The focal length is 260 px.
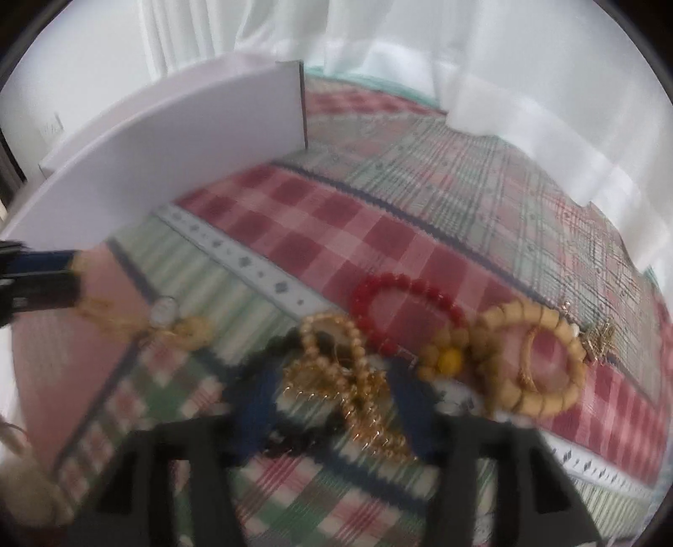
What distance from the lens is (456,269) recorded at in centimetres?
16.4

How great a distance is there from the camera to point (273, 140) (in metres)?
0.211

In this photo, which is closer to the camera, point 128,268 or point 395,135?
point 128,268

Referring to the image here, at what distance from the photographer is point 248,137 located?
0.197 meters

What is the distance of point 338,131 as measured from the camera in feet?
0.855

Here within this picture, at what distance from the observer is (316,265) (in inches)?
6.53

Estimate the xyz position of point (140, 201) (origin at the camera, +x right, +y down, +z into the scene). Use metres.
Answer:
(-0.184, -0.085, 0.187)

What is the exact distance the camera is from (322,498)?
0.098 m

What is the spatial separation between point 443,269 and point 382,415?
0.103m

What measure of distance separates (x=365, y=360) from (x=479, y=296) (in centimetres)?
9.3

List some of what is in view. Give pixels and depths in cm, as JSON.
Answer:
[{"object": "patchwork bedspread", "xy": [295, 223], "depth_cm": 18.4}]

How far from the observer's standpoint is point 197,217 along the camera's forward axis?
0.193m

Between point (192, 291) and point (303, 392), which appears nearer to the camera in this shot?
point (303, 392)

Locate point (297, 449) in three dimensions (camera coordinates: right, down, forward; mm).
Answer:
(-17, 79, 111)

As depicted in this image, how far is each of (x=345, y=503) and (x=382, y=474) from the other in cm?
2.4

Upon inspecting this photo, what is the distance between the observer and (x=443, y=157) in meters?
0.235

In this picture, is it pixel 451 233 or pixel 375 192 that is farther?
pixel 375 192

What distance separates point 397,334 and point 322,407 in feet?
0.191
